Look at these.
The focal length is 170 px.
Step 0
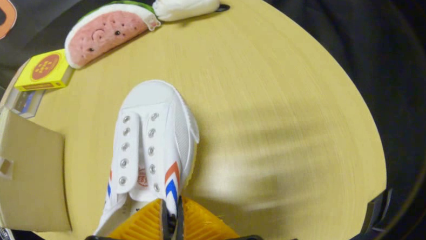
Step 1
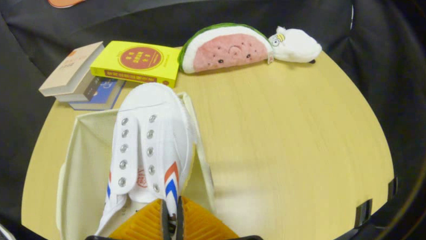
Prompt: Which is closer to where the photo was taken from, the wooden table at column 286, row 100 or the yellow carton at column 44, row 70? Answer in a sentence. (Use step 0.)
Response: Between the wooden table at column 286, row 100 and the yellow carton at column 44, row 70, the lens is nearest to the wooden table.

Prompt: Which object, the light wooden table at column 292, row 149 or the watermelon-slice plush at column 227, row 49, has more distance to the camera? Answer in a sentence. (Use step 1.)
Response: Between the light wooden table at column 292, row 149 and the watermelon-slice plush at column 227, row 49, the more distant from the lens is the watermelon-slice plush.

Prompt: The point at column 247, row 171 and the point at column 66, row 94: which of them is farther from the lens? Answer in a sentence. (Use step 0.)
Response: Comparing the point at column 66, row 94 and the point at column 247, row 171, the more distant object is the point at column 66, row 94.

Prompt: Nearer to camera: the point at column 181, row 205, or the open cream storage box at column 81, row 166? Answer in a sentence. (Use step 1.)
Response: Looking at the point at column 181, row 205 and the open cream storage box at column 81, row 166, what sits nearer the lens is the point at column 181, row 205.

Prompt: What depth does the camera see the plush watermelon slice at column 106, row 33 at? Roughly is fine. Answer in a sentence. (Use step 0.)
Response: By my estimate, the plush watermelon slice at column 106, row 33 is 33cm from the camera.

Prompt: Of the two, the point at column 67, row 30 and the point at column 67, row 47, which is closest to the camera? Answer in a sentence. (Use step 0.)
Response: Between the point at column 67, row 30 and the point at column 67, row 47, the one closer to the camera is the point at column 67, row 47.

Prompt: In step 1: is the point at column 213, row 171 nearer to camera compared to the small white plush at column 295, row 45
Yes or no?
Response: Yes.

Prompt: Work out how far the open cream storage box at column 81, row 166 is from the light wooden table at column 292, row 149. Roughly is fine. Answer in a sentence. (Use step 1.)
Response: Measured point to point, the open cream storage box at column 81, row 166 and the light wooden table at column 292, row 149 are 40cm apart.

